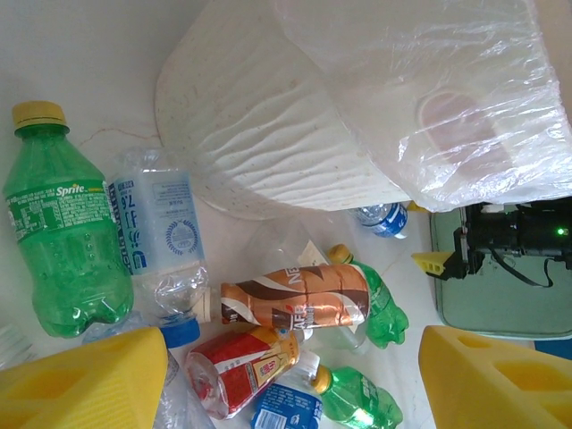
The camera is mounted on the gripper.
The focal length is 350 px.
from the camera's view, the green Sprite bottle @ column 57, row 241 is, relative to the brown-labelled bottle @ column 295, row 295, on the left.
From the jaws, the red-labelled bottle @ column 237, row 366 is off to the left as seen in the photo.
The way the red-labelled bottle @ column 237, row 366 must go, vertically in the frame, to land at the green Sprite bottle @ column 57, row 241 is up.
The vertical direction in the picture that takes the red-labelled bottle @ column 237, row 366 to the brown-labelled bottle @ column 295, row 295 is up.
